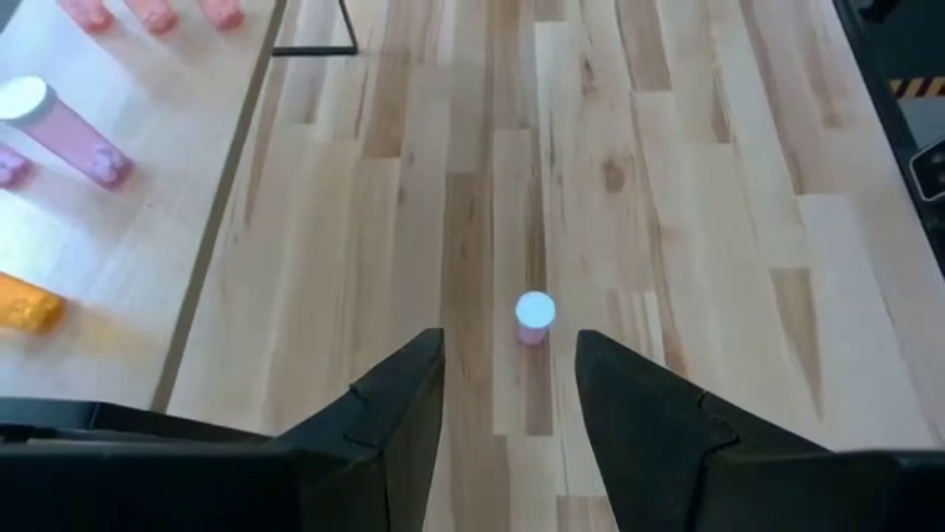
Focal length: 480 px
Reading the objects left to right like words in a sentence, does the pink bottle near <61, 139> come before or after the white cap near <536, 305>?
before

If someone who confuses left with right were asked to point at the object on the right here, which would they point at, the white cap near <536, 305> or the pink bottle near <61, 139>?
the pink bottle

